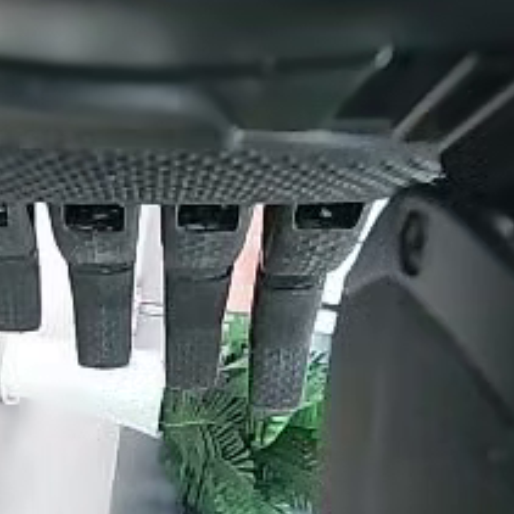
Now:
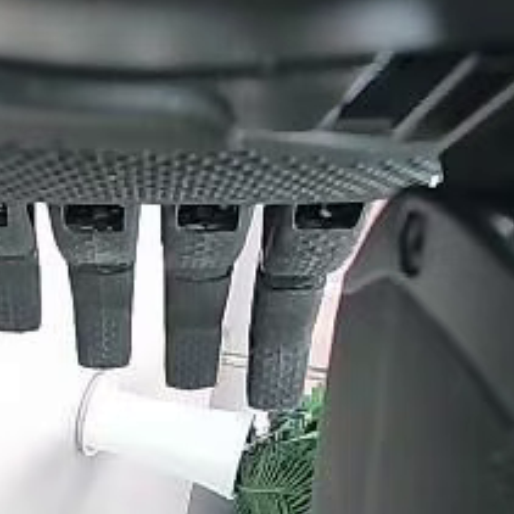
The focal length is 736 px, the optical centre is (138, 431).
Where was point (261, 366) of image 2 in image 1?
on the gripper
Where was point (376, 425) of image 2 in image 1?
on the gripper
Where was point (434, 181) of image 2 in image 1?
on the gripper
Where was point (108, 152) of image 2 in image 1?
on the gripper
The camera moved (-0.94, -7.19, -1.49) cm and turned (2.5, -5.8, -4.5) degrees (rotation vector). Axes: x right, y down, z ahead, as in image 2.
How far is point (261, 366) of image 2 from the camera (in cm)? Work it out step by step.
Match in image 1: it moves with the camera, so can't triangulate
Depth by eye ≈ 16.1 cm
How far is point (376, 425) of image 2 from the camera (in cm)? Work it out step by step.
Match in image 1: it moves with the camera, so can't triangulate
Depth by eye ≈ 7.0 cm
